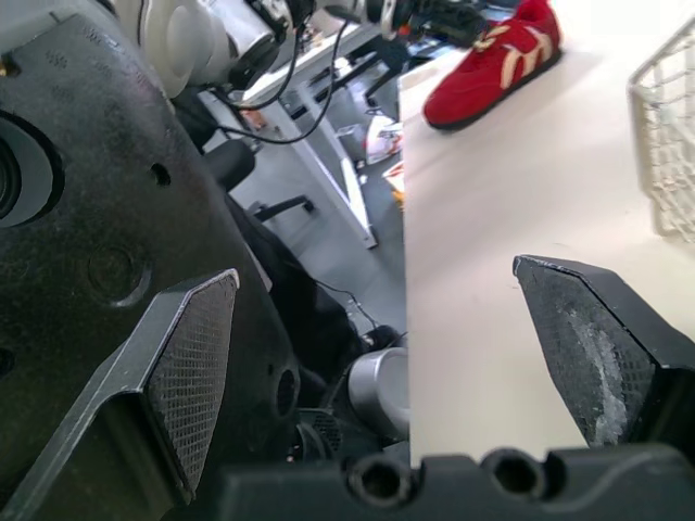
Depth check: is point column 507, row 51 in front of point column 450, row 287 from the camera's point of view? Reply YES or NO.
NO
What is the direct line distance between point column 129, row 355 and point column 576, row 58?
Roughly 499 mm
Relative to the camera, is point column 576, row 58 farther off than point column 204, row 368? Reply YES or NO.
YES
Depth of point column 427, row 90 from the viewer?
Roughly 543 mm
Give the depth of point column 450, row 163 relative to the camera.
Roughly 418 mm
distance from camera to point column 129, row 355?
Roughly 66 mm
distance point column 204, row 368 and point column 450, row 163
Roughly 377 mm
